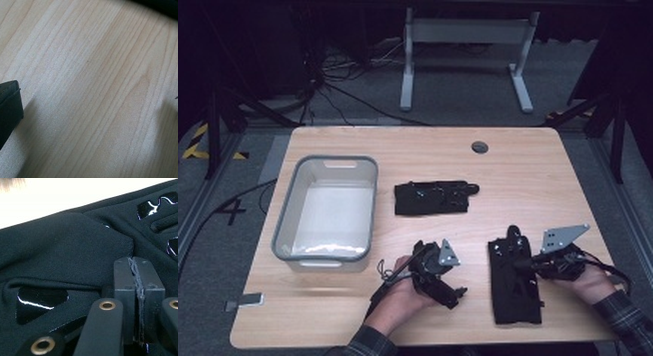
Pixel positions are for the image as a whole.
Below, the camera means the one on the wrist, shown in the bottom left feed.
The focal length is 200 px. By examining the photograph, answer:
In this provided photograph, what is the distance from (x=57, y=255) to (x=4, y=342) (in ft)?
0.167

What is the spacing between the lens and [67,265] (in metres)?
0.115

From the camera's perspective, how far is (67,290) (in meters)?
0.101

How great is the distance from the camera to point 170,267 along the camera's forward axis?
10.0 centimetres

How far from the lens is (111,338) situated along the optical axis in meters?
0.054

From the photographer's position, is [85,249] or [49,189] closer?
[85,249]

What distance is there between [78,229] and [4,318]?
0.207 ft

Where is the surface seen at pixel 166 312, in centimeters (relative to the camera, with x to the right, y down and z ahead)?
(2.6, 1.5, 6.3)

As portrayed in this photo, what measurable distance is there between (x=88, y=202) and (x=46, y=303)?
0.275 feet

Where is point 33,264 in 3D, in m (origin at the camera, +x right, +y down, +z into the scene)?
(-0.031, -0.002, 0.119)

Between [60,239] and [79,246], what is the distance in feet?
0.039

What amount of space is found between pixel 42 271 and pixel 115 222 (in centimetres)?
5.1

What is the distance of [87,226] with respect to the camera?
11.6cm

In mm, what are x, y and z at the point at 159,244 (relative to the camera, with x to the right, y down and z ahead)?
(40, -13, 107)

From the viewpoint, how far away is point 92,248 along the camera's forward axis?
0.370ft

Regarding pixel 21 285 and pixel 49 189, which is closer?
pixel 21 285

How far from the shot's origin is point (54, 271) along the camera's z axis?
0.377 feet

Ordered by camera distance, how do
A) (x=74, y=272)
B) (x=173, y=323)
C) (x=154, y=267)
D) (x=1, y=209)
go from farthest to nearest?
1. (x=1, y=209)
2. (x=74, y=272)
3. (x=154, y=267)
4. (x=173, y=323)

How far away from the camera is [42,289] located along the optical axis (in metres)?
0.114

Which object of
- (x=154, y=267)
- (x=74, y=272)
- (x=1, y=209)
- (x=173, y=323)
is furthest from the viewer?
(x=1, y=209)

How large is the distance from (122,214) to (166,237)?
0.101 feet

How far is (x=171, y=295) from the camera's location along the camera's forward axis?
8.3 centimetres

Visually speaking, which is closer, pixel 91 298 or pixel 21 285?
pixel 91 298
